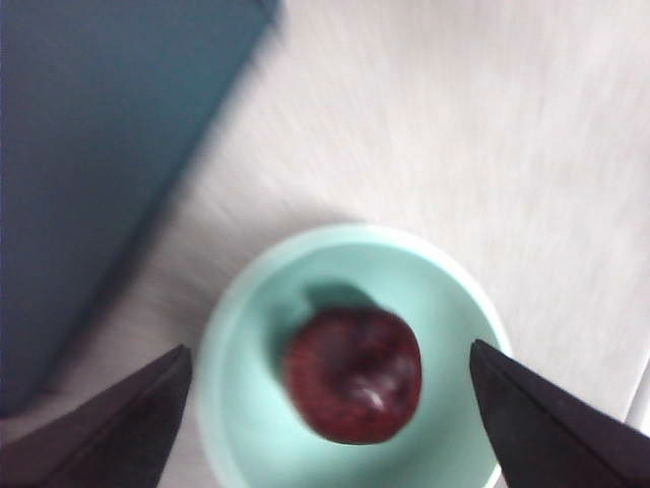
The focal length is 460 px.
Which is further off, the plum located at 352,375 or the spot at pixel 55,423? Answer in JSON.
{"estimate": "plum located at 352,375"}
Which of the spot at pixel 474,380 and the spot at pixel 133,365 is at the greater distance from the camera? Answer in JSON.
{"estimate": "spot at pixel 133,365"}
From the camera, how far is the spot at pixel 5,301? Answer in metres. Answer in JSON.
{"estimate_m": 0.230}
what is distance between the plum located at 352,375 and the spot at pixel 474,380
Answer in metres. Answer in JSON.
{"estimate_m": 0.067}
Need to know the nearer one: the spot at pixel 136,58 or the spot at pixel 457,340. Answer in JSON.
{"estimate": "spot at pixel 457,340"}
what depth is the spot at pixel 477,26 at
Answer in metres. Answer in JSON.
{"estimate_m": 0.276}
